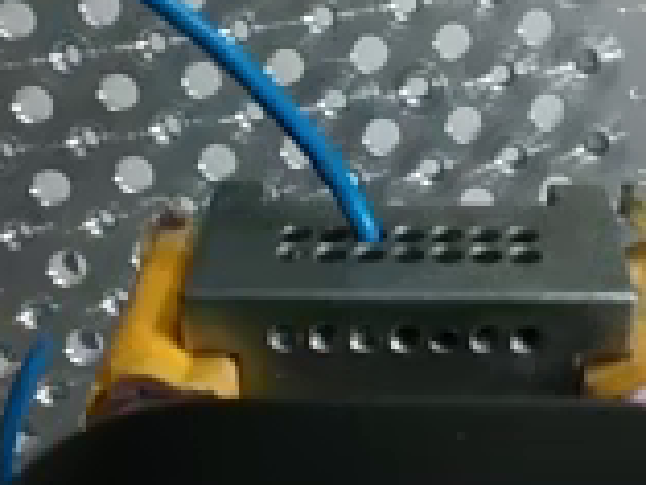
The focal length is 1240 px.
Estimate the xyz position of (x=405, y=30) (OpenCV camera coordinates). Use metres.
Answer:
(0.020, -0.053, 0.305)

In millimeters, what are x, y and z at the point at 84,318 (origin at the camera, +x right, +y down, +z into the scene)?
(-59, 19, 311)

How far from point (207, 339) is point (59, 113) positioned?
190mm

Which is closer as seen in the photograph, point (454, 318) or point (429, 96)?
point (454, 318)

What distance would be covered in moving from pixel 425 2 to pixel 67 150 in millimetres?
94

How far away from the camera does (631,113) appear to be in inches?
12.53

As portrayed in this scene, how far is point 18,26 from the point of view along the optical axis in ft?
0.976

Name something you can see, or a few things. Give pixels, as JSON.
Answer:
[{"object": "dark grey connector", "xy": [401, 289]}]

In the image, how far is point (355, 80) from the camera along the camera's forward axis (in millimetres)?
304

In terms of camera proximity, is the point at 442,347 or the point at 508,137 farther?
the point at 508,137

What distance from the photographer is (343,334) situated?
12.2 centimetres

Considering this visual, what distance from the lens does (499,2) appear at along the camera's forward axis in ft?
1.011

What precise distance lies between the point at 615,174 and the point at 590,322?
0.653 ft

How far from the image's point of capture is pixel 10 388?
31.6 centimetres

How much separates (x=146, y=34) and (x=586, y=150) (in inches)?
4.56

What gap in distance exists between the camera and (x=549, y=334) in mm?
120

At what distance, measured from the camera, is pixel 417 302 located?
11.9 cm
